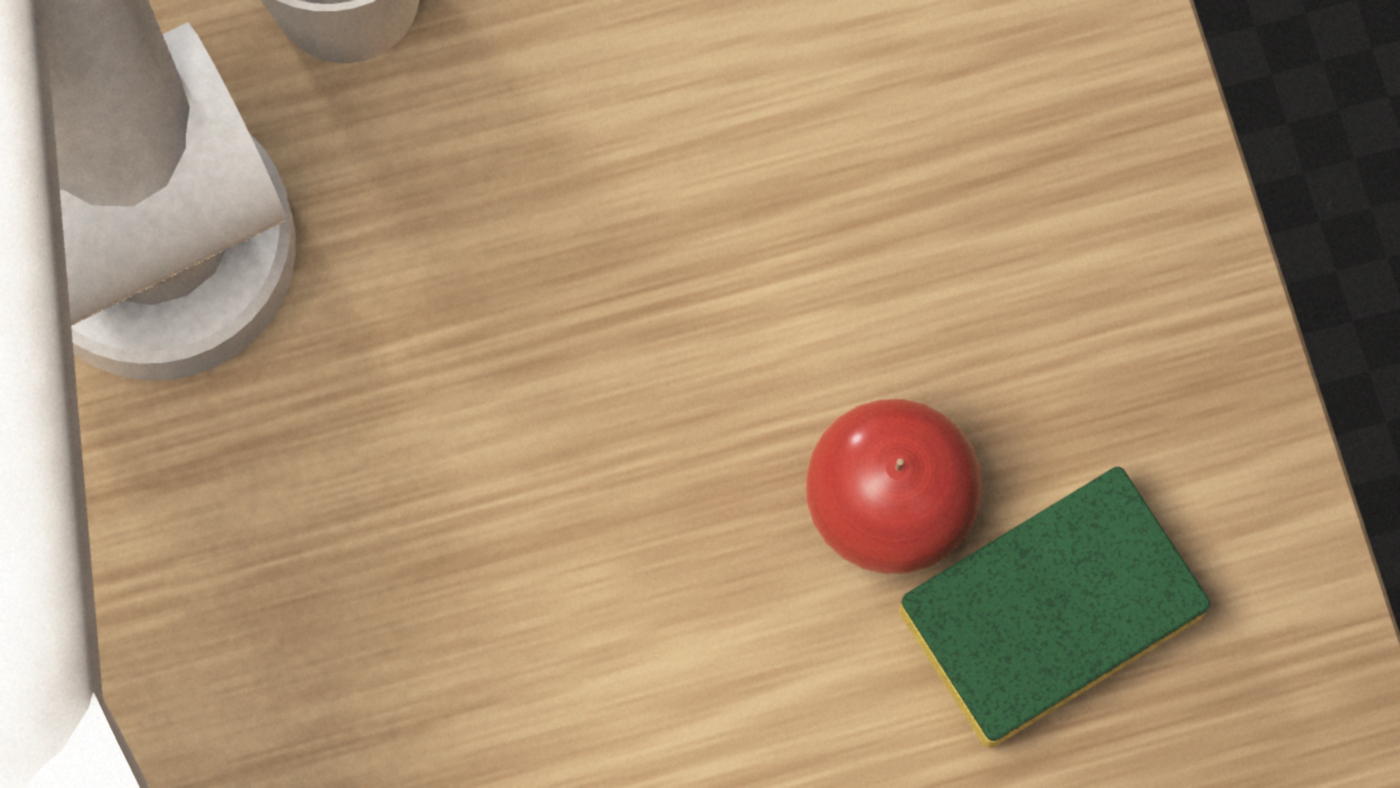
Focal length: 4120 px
Question: Is the sponge at (1053, 606) more in the foreground than the surface at (67, 459)? (yes/no)
Answer: No

Question: How far is the sponge at (1053, 606) away from the surface at (71, 256) (cm)?
Answer: 41 centimeters

Question: The surface at (1355, 155) vs the surface at (132, 283): is the first one farther from the camera? (yes/no)
Answer: Yes

Question: What's the depth of the surface at (415, 599) in this frame (cm)?
Answer: 166 centimeters

Question: So how far away from us is the surface at (254, 209) in this picture (cm)?
Answer: 157 centimeters

Question: How far would I have to move to get from the surface at (1355, 155) to the surface at (67, 459) in a straight line (cm)?
Answer: 131 centimeters

